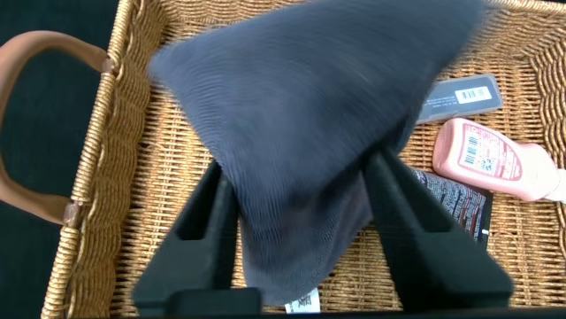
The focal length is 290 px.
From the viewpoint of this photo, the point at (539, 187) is 23.6 cm away.
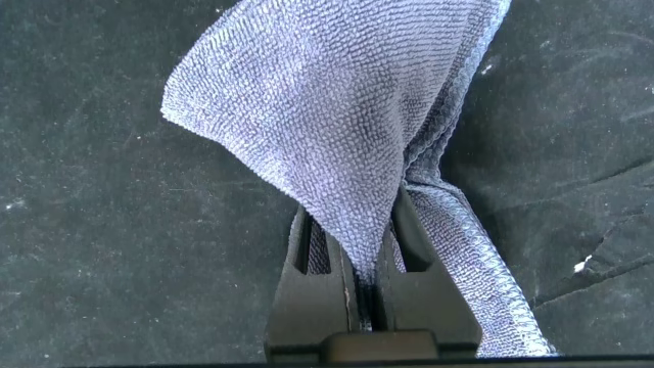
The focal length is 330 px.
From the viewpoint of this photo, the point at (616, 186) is 12.7 cm away.
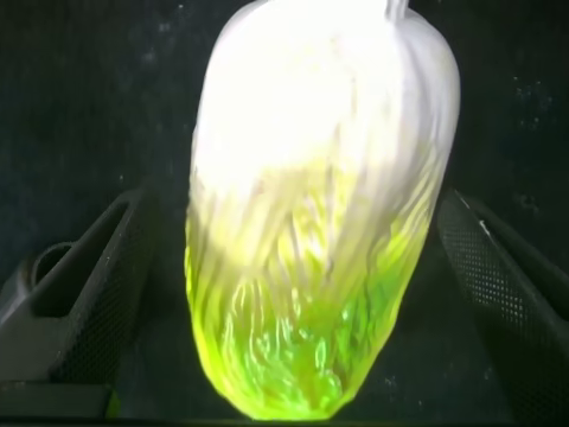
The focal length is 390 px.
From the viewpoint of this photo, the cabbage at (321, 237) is 11.1 cm away.
